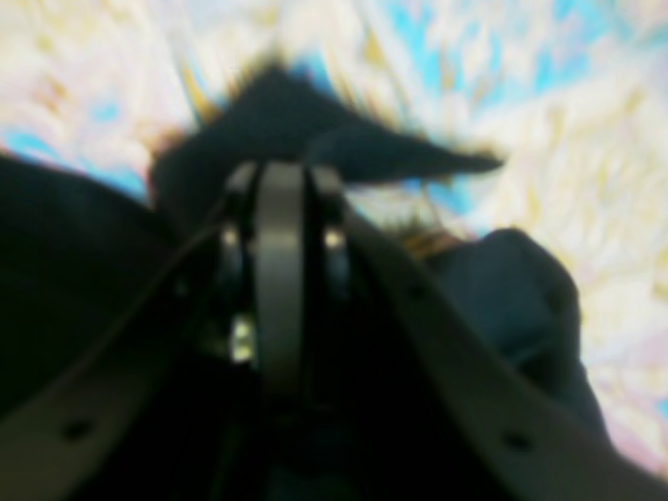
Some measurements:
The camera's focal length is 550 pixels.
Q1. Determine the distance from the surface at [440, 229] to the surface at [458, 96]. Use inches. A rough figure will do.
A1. 2

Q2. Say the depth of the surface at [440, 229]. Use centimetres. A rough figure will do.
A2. 20

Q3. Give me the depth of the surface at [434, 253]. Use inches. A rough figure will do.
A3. 7

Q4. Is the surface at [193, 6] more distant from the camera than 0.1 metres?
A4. Yep

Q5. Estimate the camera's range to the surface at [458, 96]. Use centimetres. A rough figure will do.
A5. 22

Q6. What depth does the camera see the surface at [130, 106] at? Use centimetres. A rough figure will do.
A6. 20

